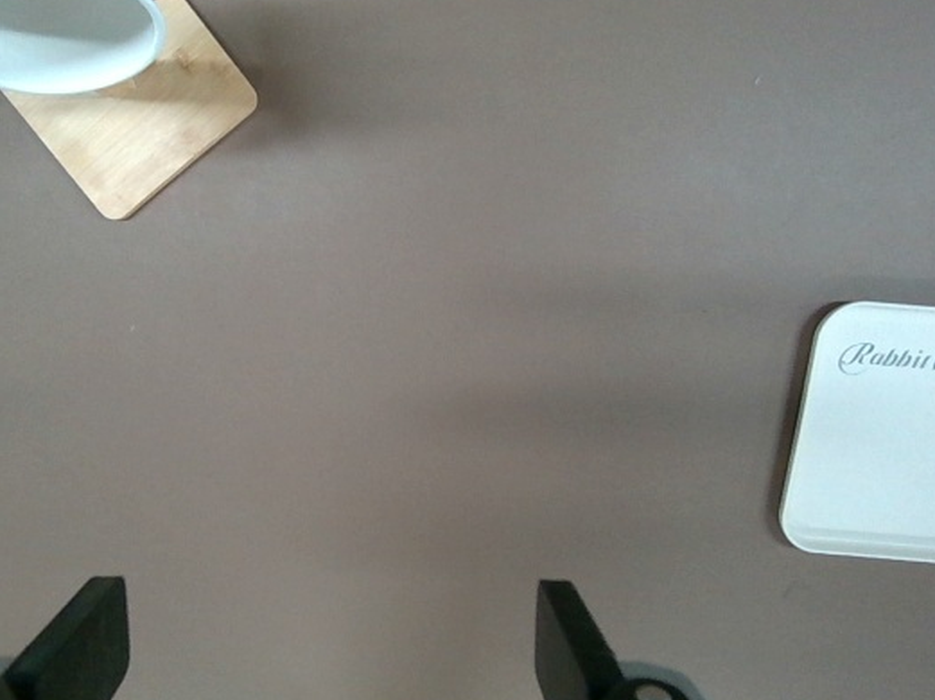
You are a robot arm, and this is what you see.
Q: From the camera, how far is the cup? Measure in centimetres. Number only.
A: 31.4
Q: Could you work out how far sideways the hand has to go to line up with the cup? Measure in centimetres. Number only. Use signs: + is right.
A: -14.1
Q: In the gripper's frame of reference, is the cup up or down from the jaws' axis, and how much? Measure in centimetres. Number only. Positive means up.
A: +20.8
